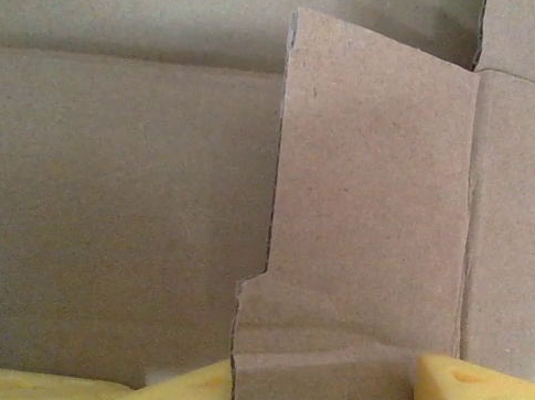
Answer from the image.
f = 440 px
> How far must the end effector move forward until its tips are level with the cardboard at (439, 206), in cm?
2.3 centimetres
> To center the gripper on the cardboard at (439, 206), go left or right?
Right
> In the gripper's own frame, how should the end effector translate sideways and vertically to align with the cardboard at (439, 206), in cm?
Right 2.4 centimetres, up 3.0 centimetres
